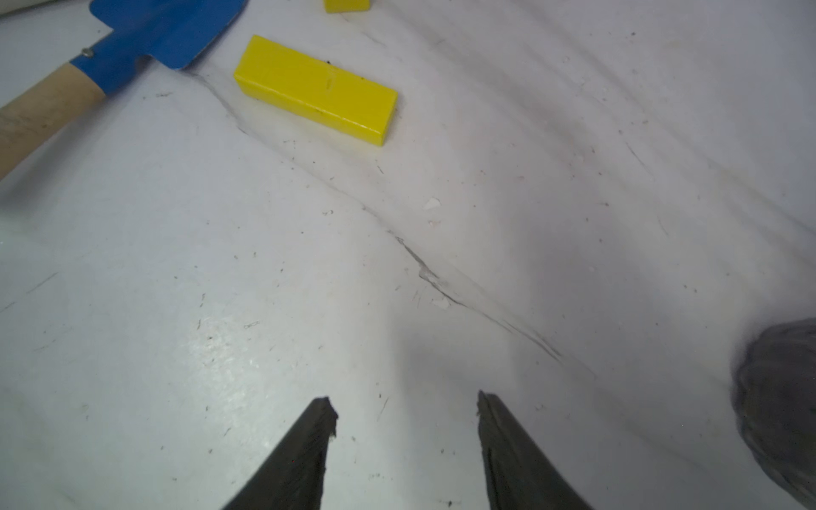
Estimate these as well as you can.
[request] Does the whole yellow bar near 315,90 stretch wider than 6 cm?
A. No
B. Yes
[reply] A. No
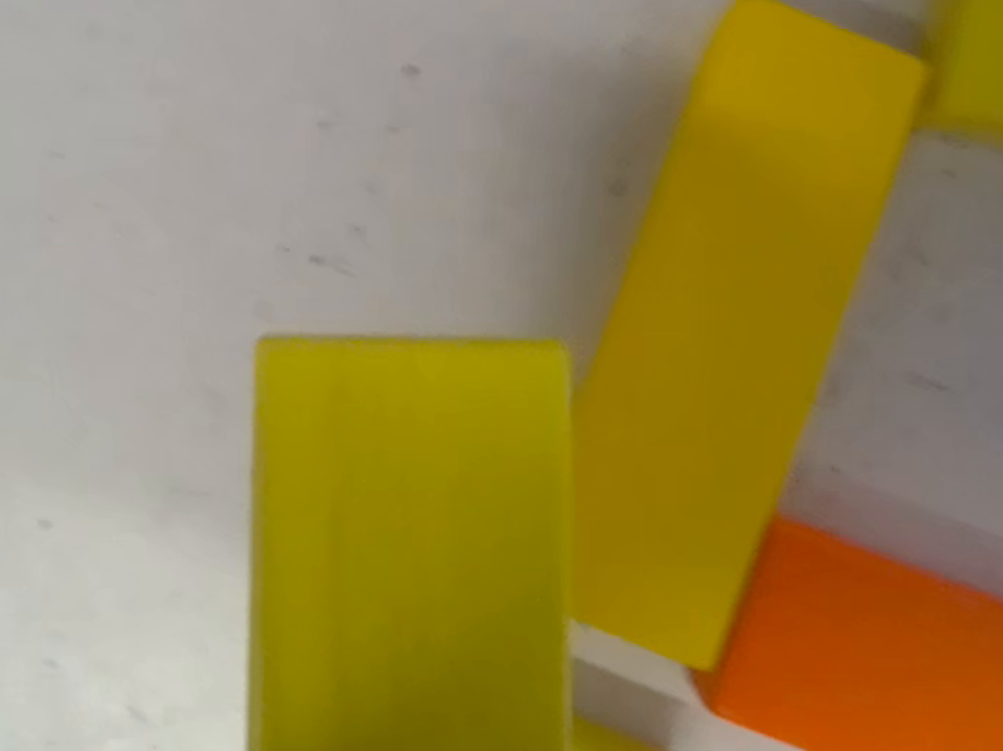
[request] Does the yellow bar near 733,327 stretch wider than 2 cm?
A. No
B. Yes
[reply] B. Yes
